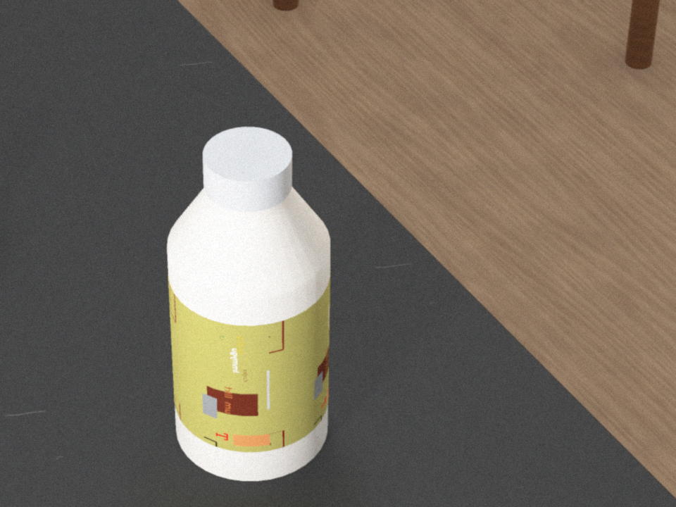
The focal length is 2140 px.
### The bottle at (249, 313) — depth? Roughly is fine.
73 cm.

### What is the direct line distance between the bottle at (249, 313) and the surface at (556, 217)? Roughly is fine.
132 cm.

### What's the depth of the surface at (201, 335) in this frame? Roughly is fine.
74 cm.

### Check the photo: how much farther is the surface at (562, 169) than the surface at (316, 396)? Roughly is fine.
131 cm.

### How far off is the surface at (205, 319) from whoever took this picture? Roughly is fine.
73 cm.

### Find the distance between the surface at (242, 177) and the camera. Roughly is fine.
71 cm.

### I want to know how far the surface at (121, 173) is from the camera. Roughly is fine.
92 cm.

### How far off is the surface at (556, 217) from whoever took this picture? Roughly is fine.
202 cm.

